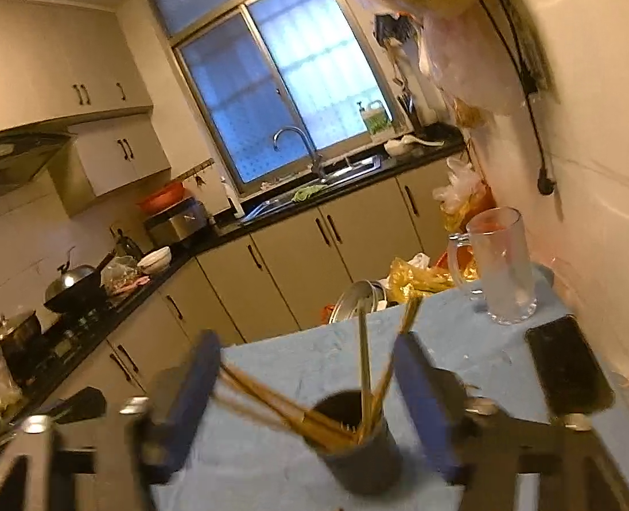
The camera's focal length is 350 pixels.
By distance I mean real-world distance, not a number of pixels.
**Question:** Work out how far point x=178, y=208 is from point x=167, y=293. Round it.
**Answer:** About 45 cm

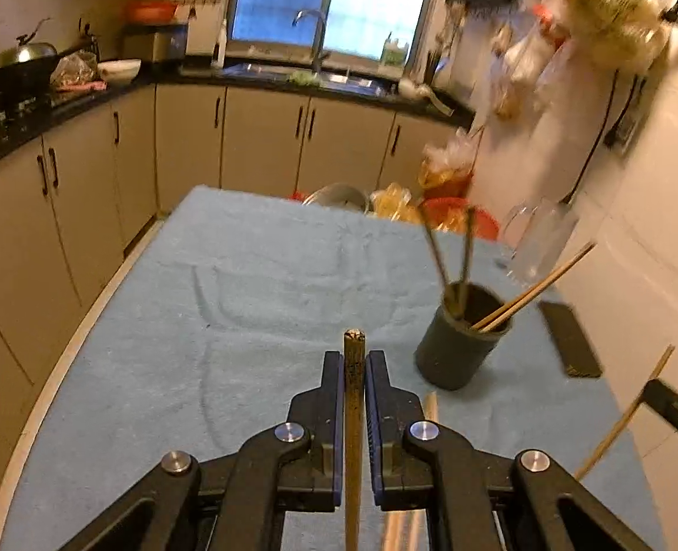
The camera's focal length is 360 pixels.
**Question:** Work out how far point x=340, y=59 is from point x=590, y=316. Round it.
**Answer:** About 185 cm

